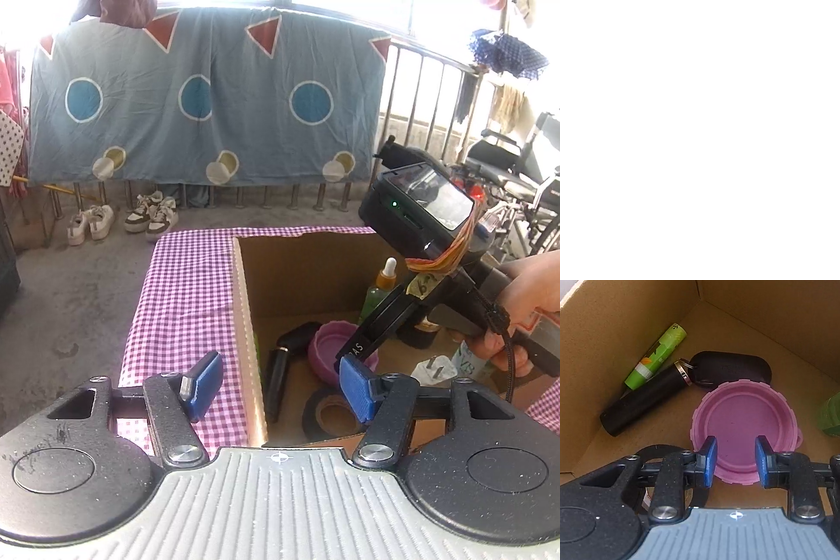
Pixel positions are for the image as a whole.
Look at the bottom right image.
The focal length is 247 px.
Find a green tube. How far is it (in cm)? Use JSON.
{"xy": [657, 356], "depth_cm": 18.6}
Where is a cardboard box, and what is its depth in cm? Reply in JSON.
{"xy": [614, 290], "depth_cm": 11.6}
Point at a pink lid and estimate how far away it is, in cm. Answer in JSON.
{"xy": [744, 419], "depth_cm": 17.1}
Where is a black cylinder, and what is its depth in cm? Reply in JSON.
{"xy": [647, 400], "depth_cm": 17.4}
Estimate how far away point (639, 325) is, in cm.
15.7
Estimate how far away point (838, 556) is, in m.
0.041
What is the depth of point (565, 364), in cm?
11.1
